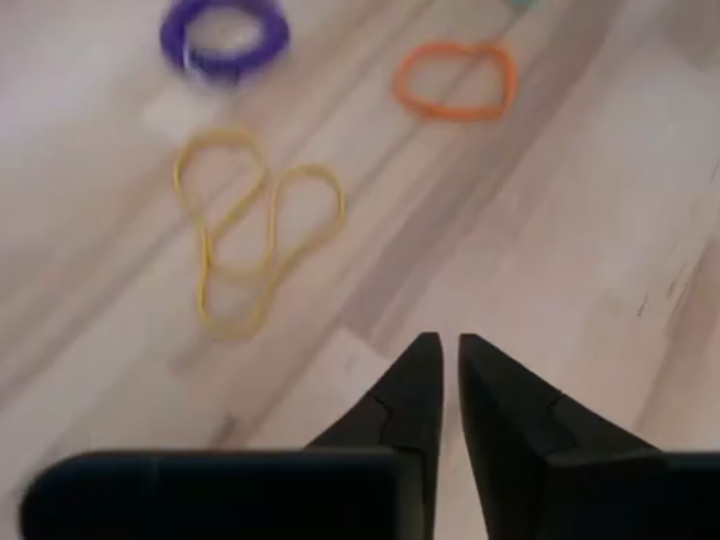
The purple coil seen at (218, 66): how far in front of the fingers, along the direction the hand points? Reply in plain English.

The along-axis distance from the fingertips to the purple coil seen at (218, 66) works out to 13.1 cm.

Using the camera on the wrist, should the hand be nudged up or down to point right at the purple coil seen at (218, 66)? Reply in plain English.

The gripper, to aim squarely at the purple coil seen at (218, 66), must move in the image up.

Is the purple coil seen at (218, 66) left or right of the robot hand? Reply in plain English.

The side of the gripper that the purple coil seen at (218, 66) is on is the left.

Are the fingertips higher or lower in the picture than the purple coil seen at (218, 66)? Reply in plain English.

In the picture, the fingertips appear lower than the purple coil seen at (218, 66).

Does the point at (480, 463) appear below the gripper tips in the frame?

Yes.

